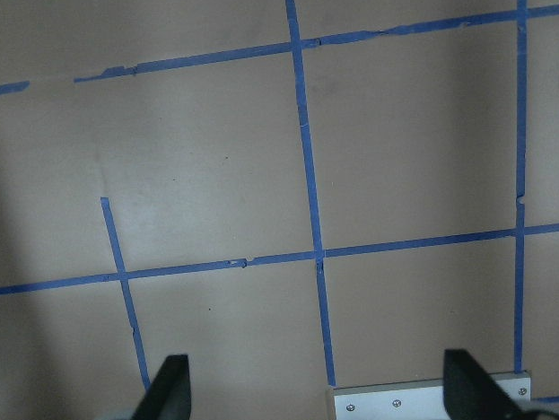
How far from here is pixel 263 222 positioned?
50.2 cm

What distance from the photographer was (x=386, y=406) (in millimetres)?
548

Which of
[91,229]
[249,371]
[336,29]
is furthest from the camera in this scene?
[249,371]

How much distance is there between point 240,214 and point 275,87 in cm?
15.1

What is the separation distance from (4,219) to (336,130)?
418mm

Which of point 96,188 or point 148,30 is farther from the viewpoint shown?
point 96,188

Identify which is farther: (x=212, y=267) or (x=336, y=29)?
(x=212, y=267)

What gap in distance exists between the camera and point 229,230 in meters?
0.507

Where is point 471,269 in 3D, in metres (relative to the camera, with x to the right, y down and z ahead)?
(0.234, 0.073, 0.506)

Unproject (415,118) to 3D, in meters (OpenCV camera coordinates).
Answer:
(0.152, -0.103, 0.466)

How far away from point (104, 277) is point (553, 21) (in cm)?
59.1

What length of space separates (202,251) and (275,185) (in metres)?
0.123

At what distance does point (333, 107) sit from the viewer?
467 millimetres

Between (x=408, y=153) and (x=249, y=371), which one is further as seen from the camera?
(x=249, y=371)

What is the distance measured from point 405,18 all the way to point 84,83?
35.9 centimetres

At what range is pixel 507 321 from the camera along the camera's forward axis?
521 mm

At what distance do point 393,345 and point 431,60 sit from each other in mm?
346

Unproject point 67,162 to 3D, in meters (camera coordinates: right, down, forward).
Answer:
(-0.250, -0.056, 0.495)

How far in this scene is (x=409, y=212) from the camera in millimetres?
492

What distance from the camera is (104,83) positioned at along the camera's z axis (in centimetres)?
47.1

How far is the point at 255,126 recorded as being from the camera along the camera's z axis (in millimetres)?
475

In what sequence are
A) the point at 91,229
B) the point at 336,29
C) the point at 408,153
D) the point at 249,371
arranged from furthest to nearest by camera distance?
the point at 249,371
the point at 91,229
the point at 408,153
the point at 336,29

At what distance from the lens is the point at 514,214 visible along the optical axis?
0.487 meters
